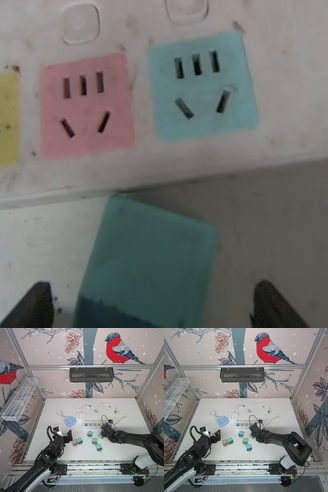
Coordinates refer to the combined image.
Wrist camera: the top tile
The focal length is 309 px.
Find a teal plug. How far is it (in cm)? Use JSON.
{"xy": [145, 288], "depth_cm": 10.1}
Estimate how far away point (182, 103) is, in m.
0.107
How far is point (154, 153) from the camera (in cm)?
10.5
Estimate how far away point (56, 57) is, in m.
0.117
